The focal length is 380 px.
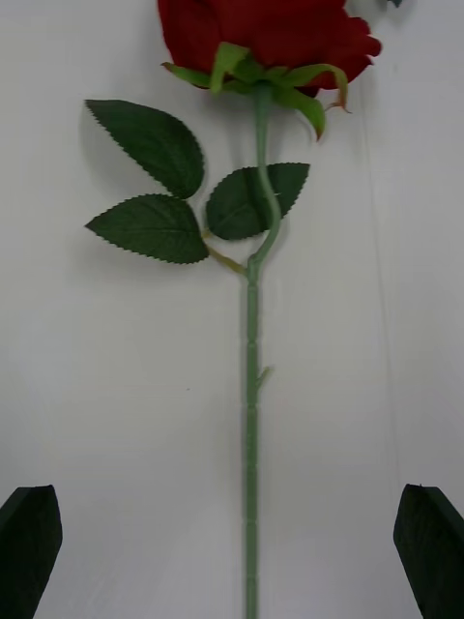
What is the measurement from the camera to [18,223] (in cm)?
19.2

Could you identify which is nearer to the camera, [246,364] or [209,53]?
[209,53]

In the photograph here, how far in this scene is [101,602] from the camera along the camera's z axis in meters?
0.20

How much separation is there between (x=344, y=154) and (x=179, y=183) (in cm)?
9.0

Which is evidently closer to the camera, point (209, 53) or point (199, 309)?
point (209, 53)

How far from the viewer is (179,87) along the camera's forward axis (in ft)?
0.64

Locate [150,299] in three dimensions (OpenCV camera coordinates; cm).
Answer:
(-4.1, -0.5, 19.8)

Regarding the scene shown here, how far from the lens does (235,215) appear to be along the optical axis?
19.4 centimetres

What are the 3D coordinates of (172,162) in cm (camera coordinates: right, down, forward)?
(-2.8, -7.1, 18.2)

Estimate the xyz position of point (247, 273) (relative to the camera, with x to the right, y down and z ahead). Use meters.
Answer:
(0.009, -0.019, 0.199)

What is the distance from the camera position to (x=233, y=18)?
141 mm

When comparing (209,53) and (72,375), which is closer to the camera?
(209,53)

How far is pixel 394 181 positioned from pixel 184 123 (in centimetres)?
11.5

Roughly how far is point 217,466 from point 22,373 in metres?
0.11

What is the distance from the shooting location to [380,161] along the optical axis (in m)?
0.20

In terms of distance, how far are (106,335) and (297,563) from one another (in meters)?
0.17

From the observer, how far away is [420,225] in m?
0.20

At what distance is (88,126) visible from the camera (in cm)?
19.2

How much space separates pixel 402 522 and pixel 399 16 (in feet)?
0.78

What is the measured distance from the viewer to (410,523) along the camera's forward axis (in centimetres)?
9.6

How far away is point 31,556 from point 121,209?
0.409 ft
